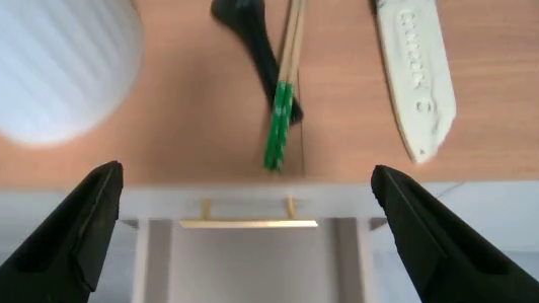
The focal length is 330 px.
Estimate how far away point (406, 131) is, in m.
0.242
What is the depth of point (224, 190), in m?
0.252
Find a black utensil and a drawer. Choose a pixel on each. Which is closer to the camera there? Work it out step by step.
Black utensil: at (241, 20), depth ~ 26.8 cm
Drawer: at (261, 293), depth ~ 60.6 cm
Depths: 26.8 < 60.6
Closer: black utensil
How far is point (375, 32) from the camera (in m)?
0.281
